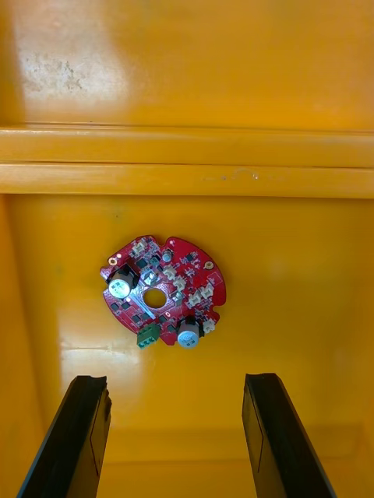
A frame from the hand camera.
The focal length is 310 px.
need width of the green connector About 1.4 cm
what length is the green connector About 2.2 cm
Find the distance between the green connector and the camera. About 23.1 cm
